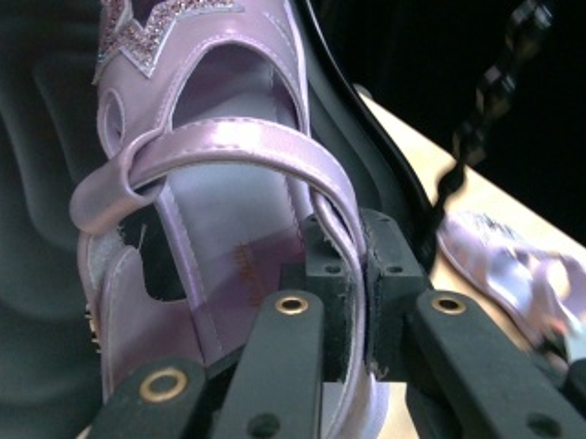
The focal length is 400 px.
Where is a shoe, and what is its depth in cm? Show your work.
Position in the image: (510, 269)
Endpoints: (502, 308), (553, 253)
Size in the image = √((553 − 502)² + (308 − 253)²) = 75 px
True size ≈ 6.8 cm
Depth = focal length × true size ÷ size in the image = 400 × 6.8 ÷ 75 = 36.3 cm
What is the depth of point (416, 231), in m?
0.251
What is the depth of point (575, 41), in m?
0.957
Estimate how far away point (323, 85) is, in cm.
26.6
